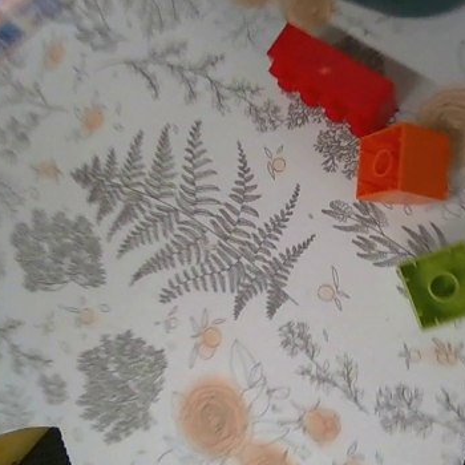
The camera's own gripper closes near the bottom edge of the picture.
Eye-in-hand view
- How far is the red brick at pixel (331, 76) laterally from where the fingertips are, in mm?
= 33 to the right
- Should the arm shift up or down, in the image from its camera, to be aimed at the red brick at pixel (331, 76)?
= up
- How far does the hand have to reach forward to get level with the red brick at pixel (331, 76), in mm?
= 187
